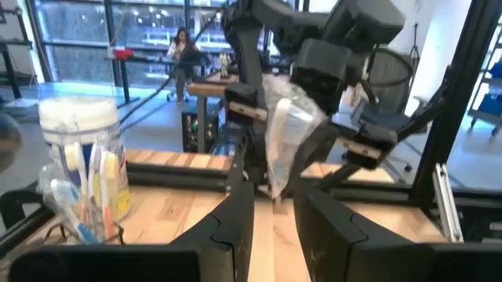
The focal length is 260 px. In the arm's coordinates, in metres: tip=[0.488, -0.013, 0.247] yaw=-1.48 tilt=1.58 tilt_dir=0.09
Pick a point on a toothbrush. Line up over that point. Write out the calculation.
Toothbrush: at (108, 168)
Spot straight below the gripper: below the picture
Gap right in the picture ≈ -0.165 m
Gap up in the picture ≈ 0.154 m
Picture right, in the arm's axes = (cos(yaw), sin(yaw)) = (cos(-1.48), sin(-1.48)) = (0.091, -0.996)
Picture up, in the arm's axes = (-sin(yaw), cos(yaw)) = (0.996, 0.091)
Move = gap right × picture right + gap up × picture up = -0.165 × (0.091, -0.996) + 0.154 × (0.996, 0.091) = (0.138, 0.178) m
New position = tip + move = (0.488, -0.013) + (0.138, 0.178) = (0.626, 0.165) m
Length of the move = √(0.138² + 0.178²) = 0.225 m
Lined up to begin with (within 0.02 m)? 0.225 ≥ 0.02, so no
